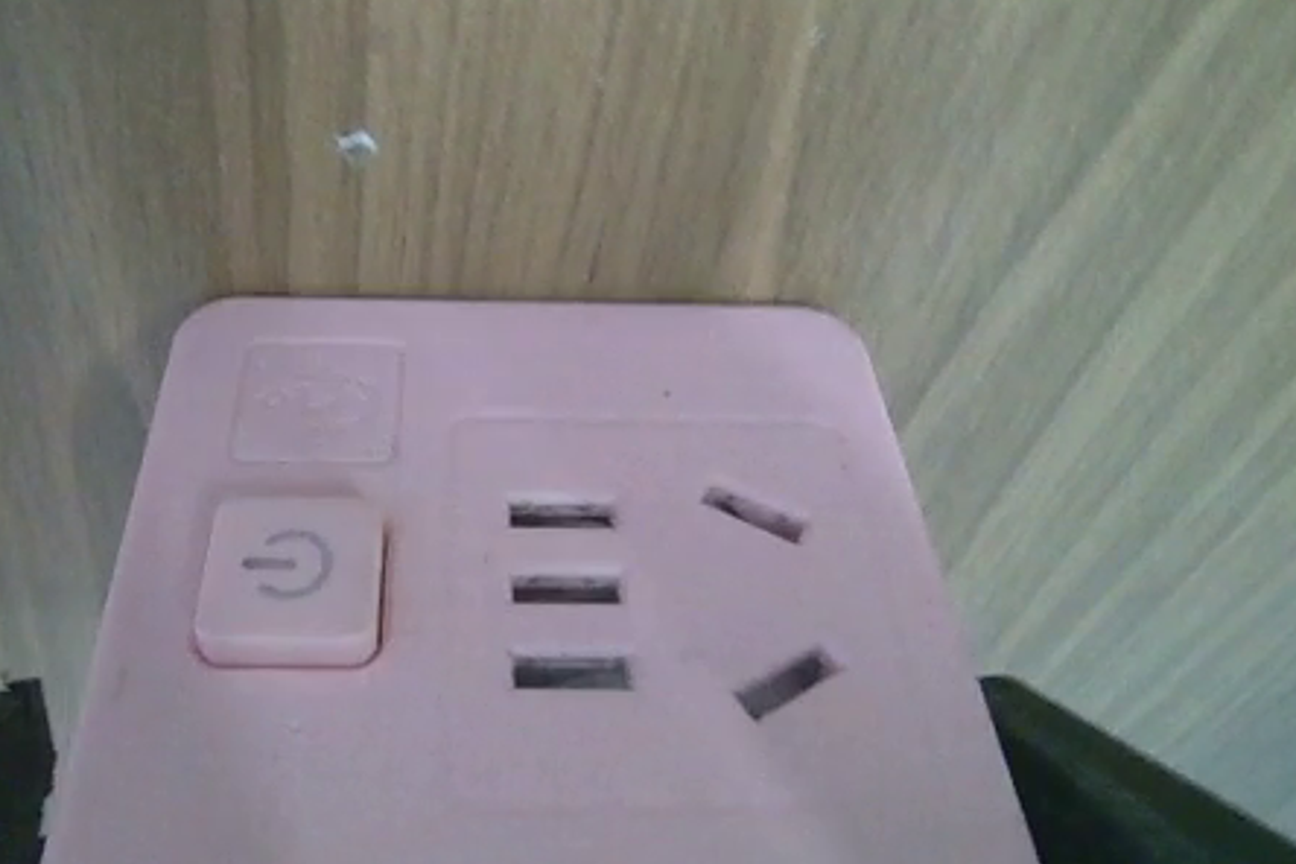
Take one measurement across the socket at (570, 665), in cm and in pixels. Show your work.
True size ~ 5.8 cm
Endpoints: (94, 665), (967, 665)
Apparent size = 967 - 94 = 873 px
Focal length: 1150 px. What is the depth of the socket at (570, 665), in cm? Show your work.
Depth = focal length * true size / apparent size = 1150 * 5.8 / 873 = 7.6 cm
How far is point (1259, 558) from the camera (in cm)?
13.1
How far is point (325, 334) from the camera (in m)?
0.095
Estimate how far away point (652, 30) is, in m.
0.082
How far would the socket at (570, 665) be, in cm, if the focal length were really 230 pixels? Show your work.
Depth = focal length * true size / apparent size = 230 * 5.8 / 873 = 1.5 cm
